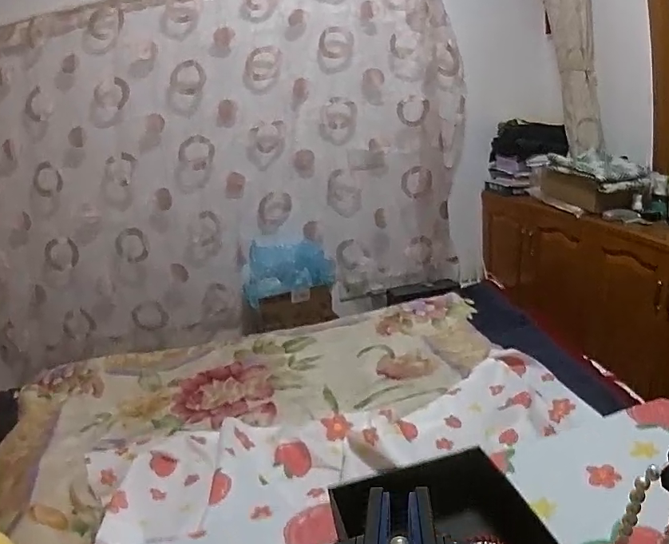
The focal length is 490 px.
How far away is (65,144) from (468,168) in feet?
5.927

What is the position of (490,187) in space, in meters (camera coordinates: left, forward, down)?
(-0.743, 2.306, -0.435)

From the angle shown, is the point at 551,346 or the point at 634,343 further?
the point at 634,343

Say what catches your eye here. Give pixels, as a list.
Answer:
- pearl strand (623, 539)

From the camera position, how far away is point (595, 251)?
1.632 meters

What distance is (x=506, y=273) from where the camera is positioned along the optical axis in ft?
7.453

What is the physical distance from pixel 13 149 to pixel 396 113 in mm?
1651

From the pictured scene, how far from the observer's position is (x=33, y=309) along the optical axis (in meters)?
1.877

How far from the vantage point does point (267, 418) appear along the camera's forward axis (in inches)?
41.04

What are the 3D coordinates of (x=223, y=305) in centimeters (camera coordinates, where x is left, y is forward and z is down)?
(49.2, 214.0, 13.5)

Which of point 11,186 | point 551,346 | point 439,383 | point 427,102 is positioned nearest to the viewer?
point 439,383

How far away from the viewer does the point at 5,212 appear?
5.748 feet

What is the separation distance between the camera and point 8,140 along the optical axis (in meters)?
1.690

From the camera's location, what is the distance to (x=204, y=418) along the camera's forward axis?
107.3cm

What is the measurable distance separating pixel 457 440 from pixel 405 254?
57.93 inches

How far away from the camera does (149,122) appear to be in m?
1.870

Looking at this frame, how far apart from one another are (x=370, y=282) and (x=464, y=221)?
1.827ft

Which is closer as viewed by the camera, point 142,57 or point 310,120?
point 142,57
